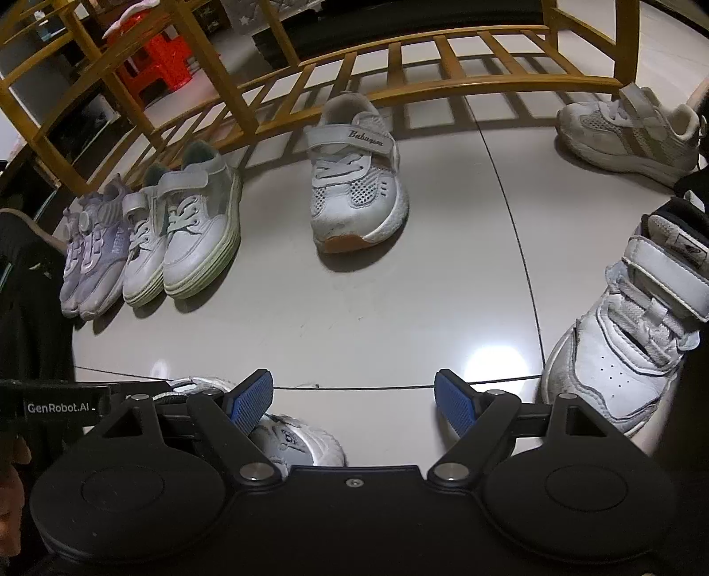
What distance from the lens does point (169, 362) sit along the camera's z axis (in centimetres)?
25.3

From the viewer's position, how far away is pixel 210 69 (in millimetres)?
247

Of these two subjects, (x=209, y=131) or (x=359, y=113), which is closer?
(x=359, y=113)

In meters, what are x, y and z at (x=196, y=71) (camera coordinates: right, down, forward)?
(-0.726, -1.020, 1.119)

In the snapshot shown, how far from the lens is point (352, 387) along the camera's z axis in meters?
0.20

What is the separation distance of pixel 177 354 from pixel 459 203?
26.6cm

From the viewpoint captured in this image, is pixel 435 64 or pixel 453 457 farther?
pixel 435 64

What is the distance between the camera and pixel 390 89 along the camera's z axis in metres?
0.28

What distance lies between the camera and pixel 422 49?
1.457 ft

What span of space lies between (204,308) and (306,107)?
0.33m

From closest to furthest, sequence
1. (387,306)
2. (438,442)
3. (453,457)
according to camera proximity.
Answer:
(453,457) < (438,442) < (387,306)

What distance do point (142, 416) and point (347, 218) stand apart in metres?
0.17

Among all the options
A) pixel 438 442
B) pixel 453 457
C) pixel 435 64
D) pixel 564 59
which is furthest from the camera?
pixel 435 64

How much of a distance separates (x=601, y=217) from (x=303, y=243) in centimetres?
24.1

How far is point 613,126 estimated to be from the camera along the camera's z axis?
0.18 m

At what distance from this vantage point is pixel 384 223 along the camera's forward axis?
225 mm

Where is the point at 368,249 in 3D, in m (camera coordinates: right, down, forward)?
(0.009, -0.034, 0.245)

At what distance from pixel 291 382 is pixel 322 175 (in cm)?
14.8

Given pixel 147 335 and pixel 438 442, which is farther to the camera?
pixel 147 335

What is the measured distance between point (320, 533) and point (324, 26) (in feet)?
2.48

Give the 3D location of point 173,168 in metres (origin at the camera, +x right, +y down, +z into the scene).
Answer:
(-0.234, -0.163, 0.352)

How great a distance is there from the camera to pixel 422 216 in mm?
246

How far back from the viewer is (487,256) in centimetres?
21.0
